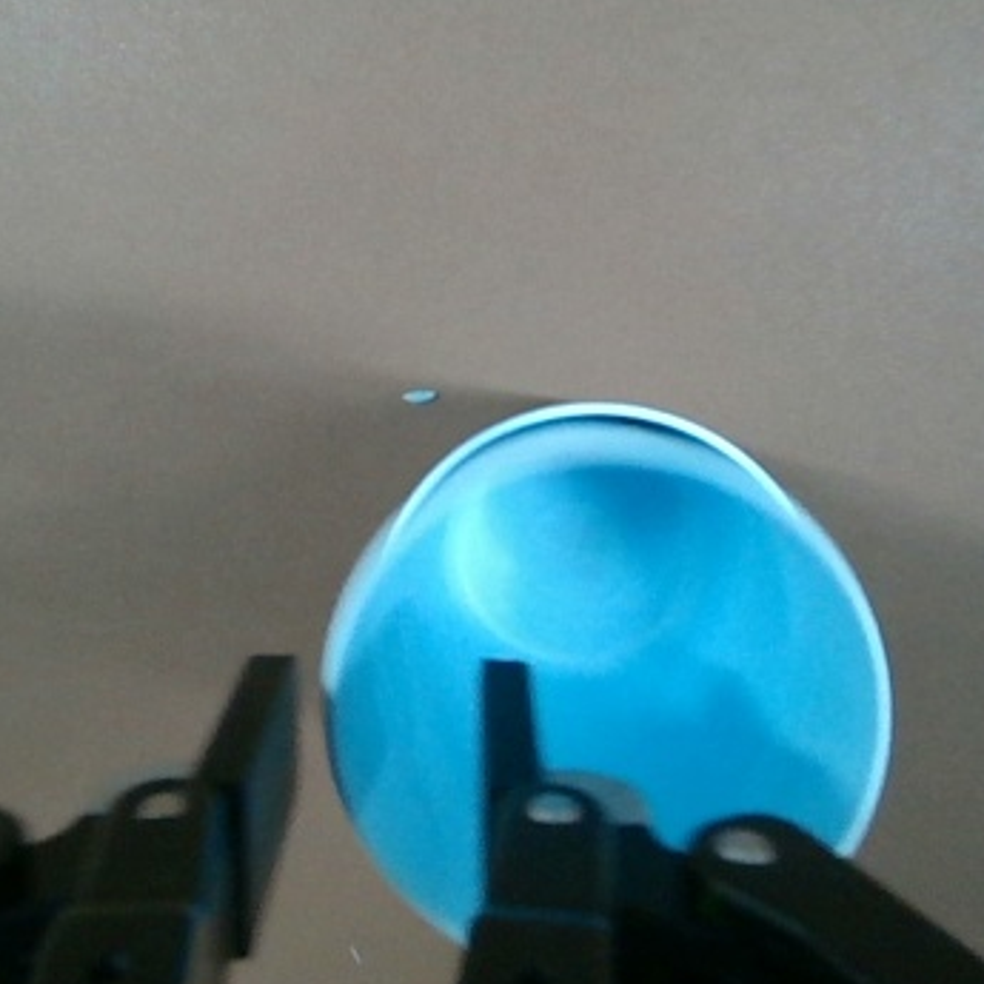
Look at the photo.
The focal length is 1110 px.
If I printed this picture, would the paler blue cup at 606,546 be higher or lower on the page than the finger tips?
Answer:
Higher.
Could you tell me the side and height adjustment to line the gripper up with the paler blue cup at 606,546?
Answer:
Right: 45 millimeters; up: 9 millimeters.
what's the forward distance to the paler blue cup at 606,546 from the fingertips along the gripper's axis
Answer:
~89 millimeters.
